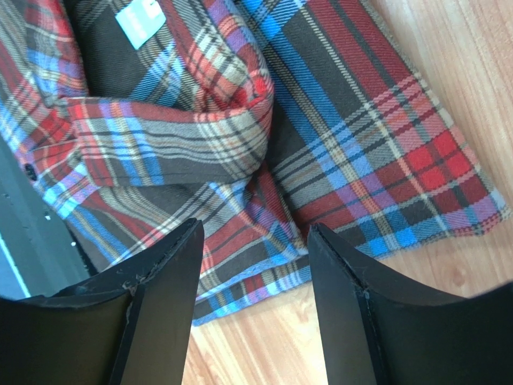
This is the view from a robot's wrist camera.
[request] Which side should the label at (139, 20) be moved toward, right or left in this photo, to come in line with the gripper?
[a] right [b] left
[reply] [a] right
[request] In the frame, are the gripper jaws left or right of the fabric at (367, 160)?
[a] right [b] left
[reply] [b] left
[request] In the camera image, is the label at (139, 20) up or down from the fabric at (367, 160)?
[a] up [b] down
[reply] [a] up
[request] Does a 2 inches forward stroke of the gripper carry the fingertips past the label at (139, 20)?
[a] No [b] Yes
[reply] [a] No
